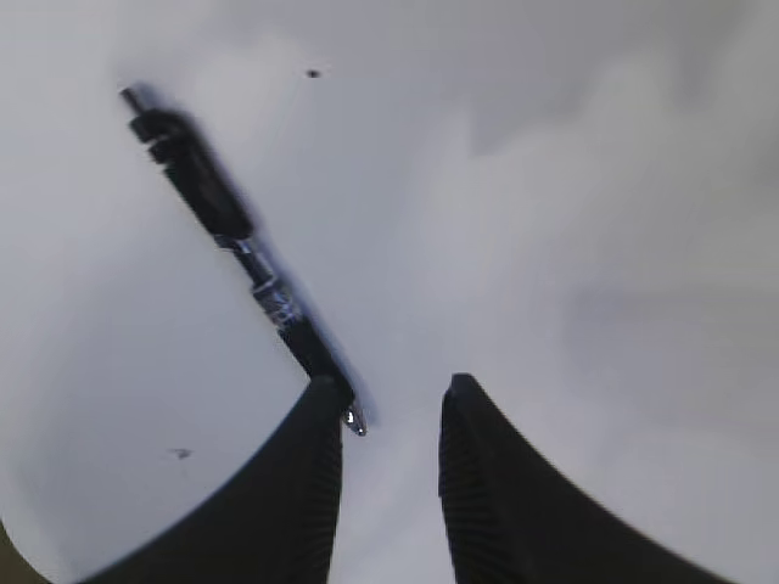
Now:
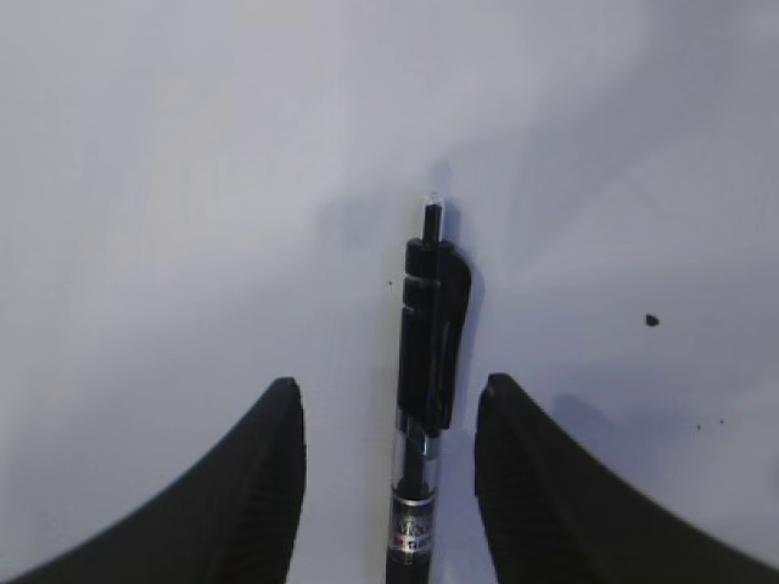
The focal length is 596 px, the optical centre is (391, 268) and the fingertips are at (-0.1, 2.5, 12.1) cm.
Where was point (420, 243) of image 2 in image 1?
[136, 119]
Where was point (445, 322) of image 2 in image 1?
[190, 157]
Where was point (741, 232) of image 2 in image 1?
out of view
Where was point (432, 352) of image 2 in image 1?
[198, 183]
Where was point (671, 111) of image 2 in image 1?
out of view
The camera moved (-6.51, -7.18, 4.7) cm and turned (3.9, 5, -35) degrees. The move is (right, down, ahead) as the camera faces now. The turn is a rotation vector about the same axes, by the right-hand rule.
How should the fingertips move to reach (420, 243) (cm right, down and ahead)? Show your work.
In image 1: (136, 119)
Lens distortion: small
Corrected for the turn = (136, 119) rotated by (-3.9, -5, 35) degrees = (205, 20)
Disparity in y = 20 - 243 = -223 px
Pixels from centre = 20 - 268 = -248 px
Depth = (focal length * move down - pixels from centre * move ahead) / disparity = (596 * (-7.18) - (-248) * 4.7) / (-223) = (-4279.28 - (-1165.6)) / (-223) = -3113.68 / (-223) = 14.0 cm
Right of the camera = (x - centre x) * depth / focal length = (420 - 391) * 14.0 / 596 = 0.7 cm
Down from the camera = (y - centre y) * depth / focal length = (243 - 268) * 14.0 / 596 = -0.6 cm
Offset = (right, down, depth) - fingertips = (0.7, -0.6, 14.0) - (-0.1, 2.5, 12.1) = (0.8, -3.1, 1.9) cm
Would the fingertips close on that exact spot? no
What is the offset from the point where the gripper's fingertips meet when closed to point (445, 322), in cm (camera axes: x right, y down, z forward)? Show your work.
In image 1: (190, 157)
Lens distortion: small
Corrected for the turn = (190, 157) rotated by (-3.9, -5, 35) degrees = (228, 82)
Disparity in y = 82 - 322 = -240 px
Pixels from centre = 82 - 268 = -186 px
Depth = (focal length * move down - pixels from centre * move ahead) / disparity = (596 * (-7.18) - (-186) * 4.7) / (-240) = (-4279.28 - (-874.2)) / (-240) = -3405.08 / (-240) = 14.2 cm
Right of the camera = (x - centre x) * depth / focal length = (445 - 391) * 14.2 / 596 = 1.3 cm
Down from the camera = (y - centre y) * depth / focal length = (322 - 268) * 14.2 / 596 = 1.3 cm
Offset = (right, down, depth) - fingertips = (1.3, 1.3, 14.2) - (-0.1, 2.5, 12.1) = (1.4, -1.2, 2.1) cm
Would the fingertips close on that exact spot? no
